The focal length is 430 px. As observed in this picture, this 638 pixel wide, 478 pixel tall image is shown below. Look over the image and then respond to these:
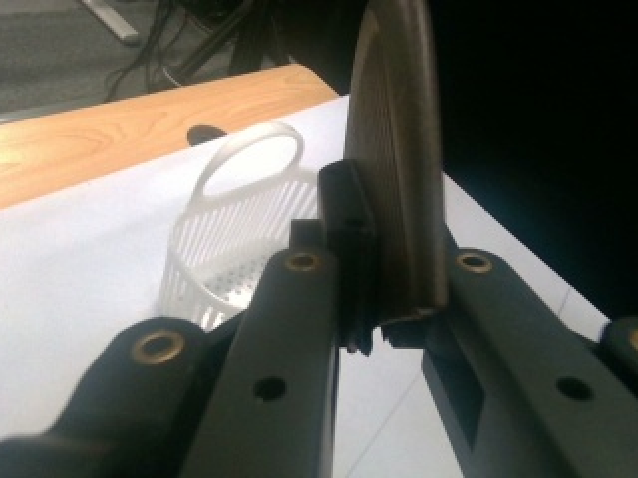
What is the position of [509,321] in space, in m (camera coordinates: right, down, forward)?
(0.029, 0.013, 0.065)

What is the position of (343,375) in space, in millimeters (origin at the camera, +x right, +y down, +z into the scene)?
(20, 108, 340)

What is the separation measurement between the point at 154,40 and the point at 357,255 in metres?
1.723

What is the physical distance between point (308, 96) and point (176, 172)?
10.78 inches

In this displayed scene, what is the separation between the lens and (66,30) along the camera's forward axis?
141.4 cm

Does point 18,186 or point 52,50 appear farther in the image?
point 52,50

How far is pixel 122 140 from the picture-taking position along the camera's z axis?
1.378 ft

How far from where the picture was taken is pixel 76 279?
0.304 meters

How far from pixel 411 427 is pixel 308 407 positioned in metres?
0.320

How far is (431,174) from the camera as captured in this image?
71 millimetres

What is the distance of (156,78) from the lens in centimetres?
146.0

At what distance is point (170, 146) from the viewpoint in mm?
441

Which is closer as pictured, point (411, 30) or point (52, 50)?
point (411, 30)

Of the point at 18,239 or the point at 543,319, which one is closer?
the point at 543,319

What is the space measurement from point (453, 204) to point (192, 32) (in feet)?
4.957

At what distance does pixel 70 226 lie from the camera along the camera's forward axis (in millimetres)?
325

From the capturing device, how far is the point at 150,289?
0.320 meters
